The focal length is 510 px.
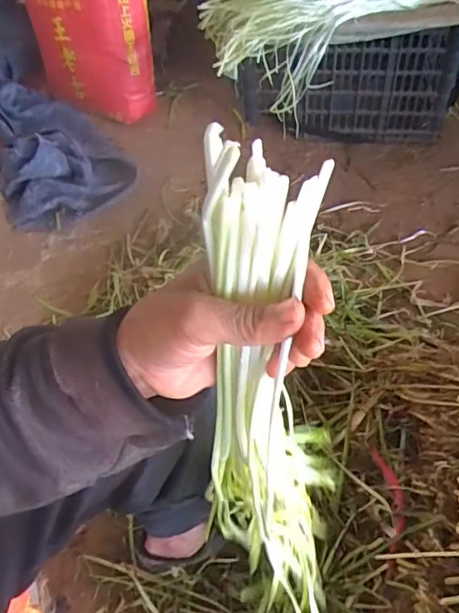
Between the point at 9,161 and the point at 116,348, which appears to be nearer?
the point at 116,348

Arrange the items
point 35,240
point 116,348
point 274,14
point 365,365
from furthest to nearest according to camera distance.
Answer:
1. point 35,240
2. point 274,14
3. point 365,365
4. point 116,348

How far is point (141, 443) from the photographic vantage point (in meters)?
0.32

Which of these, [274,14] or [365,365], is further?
[274,14]

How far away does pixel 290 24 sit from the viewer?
1066 mm

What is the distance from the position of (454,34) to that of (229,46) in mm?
479

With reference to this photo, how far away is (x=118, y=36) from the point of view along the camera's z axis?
1.18 m

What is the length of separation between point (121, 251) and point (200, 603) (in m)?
0.69

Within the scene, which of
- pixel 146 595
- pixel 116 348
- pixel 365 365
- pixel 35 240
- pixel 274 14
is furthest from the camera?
pixel 35 240

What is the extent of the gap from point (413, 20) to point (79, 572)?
1202mm

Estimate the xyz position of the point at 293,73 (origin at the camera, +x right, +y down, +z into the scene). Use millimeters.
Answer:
(139, -499, 1110)

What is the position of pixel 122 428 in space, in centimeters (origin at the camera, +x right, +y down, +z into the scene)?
(-6.5, 7.4, 31.6)

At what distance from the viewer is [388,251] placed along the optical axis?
3.519ft

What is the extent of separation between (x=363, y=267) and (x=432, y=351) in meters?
0.25

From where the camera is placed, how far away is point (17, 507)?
37.5 centimetres

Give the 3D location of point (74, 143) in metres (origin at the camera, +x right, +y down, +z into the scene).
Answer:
(-0.379, -0.400, 1.301)

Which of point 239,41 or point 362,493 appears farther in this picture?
point 239,41

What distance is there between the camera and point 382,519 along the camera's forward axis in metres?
0.70

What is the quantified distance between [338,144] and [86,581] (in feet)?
3.66

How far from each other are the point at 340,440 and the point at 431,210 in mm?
610

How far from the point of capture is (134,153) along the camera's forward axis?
1498 mm

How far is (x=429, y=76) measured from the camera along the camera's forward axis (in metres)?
1.16

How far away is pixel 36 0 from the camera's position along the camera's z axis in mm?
1266
